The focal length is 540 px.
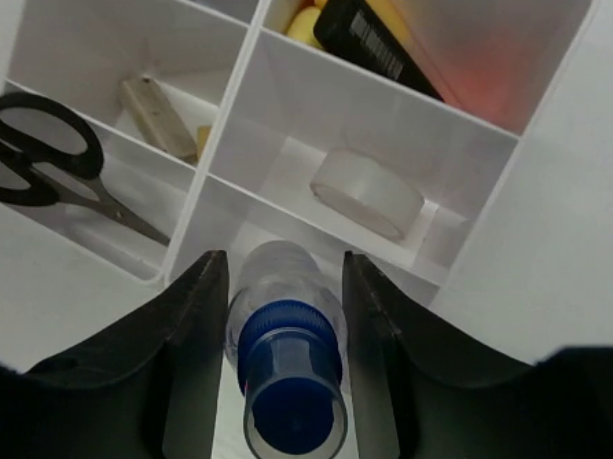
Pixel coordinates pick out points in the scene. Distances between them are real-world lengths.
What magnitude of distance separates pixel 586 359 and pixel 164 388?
0.194 feet

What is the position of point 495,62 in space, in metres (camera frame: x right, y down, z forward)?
(0.075, -0.067, 0.214)

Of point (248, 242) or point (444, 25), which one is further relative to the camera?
point (248, 242)

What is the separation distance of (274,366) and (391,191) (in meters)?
0.146

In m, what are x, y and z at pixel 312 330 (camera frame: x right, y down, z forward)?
(0.001, 0.023, 0.126)

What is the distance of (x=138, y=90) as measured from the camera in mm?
280

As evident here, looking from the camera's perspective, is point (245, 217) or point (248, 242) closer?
point (245, 217)

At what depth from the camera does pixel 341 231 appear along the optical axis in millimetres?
281

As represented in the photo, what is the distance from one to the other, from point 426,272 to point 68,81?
186 millimetres

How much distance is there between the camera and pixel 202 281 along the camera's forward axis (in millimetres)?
117

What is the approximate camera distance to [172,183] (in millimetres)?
287

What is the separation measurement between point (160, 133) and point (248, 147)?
0.070 meters

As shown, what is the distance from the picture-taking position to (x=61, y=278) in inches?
11.38

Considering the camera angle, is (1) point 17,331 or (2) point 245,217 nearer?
(2) point 245,217

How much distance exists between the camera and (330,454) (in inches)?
4.33

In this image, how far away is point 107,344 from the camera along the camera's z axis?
0.083 meters

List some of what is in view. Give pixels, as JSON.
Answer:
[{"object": "small clear blue-capped plastic bottle", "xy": [292, 390]}]

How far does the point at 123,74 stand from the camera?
0.925ft
